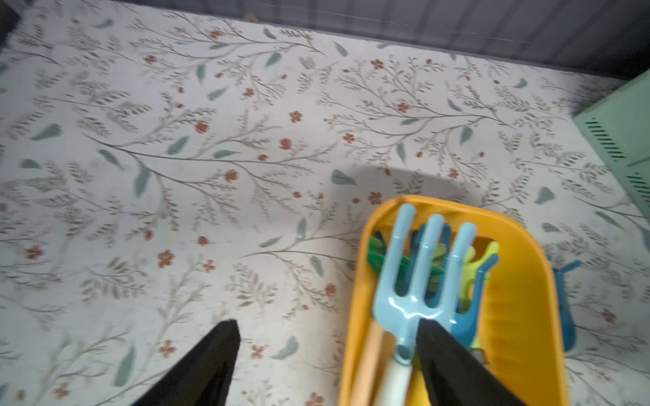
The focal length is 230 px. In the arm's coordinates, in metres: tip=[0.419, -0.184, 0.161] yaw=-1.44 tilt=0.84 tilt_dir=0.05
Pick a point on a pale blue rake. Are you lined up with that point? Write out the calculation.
Pale blue rake: pixel (404, 306)
Spot straight below the gripper: (312, 310)
Offset right in the picture ≈ 0.075 m
Offset up in the picture ≈ 0.005 m
Picture right, in the arm's axes = (cos(yaw), sin(yaw)) = (cos(-1.44), sin(-1.44)) = (0.130, -0.991)
Picture up, in the arm's axes = (-sin(yaw), cos(yaw)) = (0.991, 0.130)
Move = offset right × picture right + offset up × picture up = 0.075 × (0.130, -0.991) + 0.005 × (0.991, 0.130) = (0.015, -0.074) m
New position = tip + move = (0.419, -0.184) + (0.015, -0.074) = (0.434, -0.258) m
Distance to move = √(0.015² + (-0.074)²) = 0.076 m
Lined up (within 0.02 m)? 0.076 ≥ 0.02, so no
